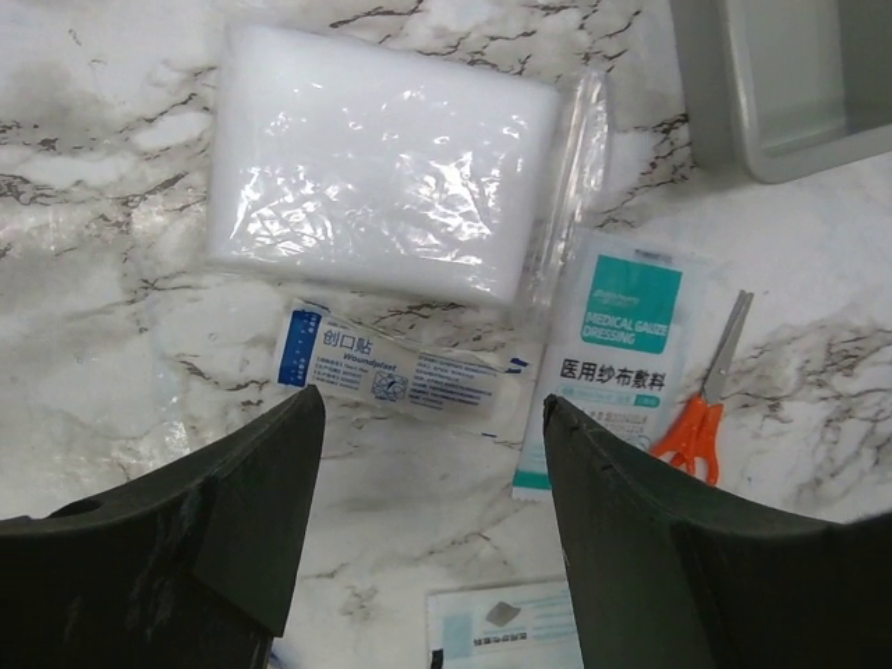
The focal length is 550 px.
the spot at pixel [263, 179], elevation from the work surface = 2.0 centimetres.
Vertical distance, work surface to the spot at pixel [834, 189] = 0.0 centimetres.
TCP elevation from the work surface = 4.5 centimetres.
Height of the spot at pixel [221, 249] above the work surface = 1.7 centimetres.
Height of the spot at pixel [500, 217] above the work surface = 2.3 centimetres.
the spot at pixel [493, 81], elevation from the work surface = 2.2 centimetres.
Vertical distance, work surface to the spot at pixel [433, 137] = 2.3 centimetres.
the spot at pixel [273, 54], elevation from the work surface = 2.0 centimetres.
